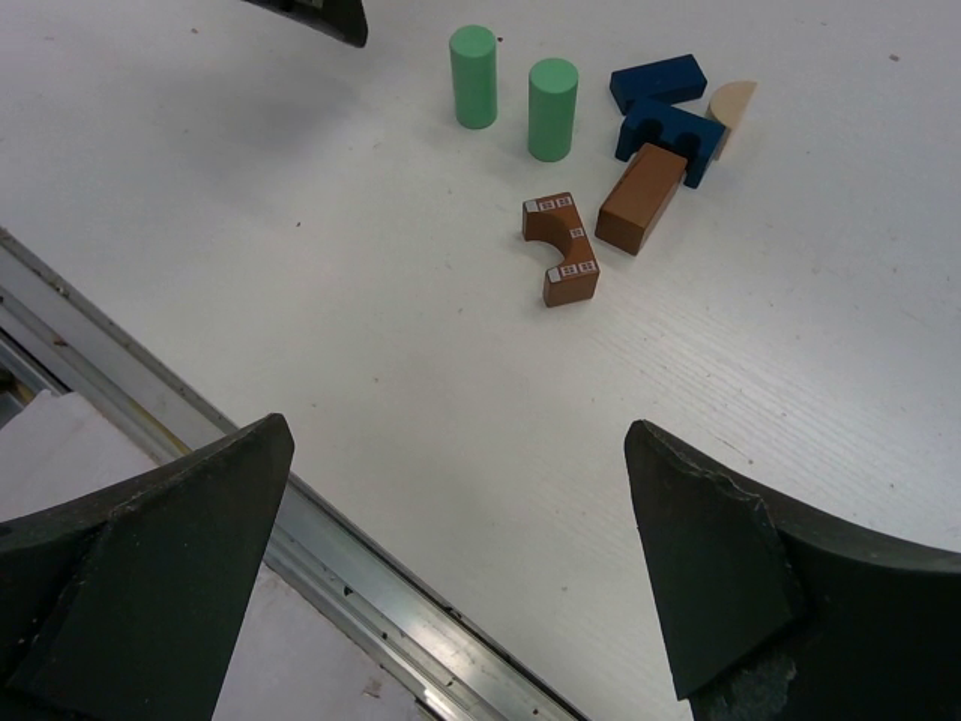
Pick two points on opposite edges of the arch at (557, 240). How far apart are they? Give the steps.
Actual size ≈ 6.5 cm
Edges: (543, 197), (577, 301)
Apparent size = √((577 − 543)² + (301 − 197)²) = 109 px
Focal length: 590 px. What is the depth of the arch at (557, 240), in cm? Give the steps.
Distance from the camera = focal length × actual size ÷ apparent size = 590 × 6.5 ÷ 109 = 35.2 cm
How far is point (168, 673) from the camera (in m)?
0.096
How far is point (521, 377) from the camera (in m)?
0.342
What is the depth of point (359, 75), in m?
0.438
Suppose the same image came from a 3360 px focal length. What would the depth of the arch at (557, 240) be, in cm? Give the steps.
Distance from the camera = focal length × actual size ÷ apparent size = 3360 × 6.5 ÷ 109 = 200.4 cm
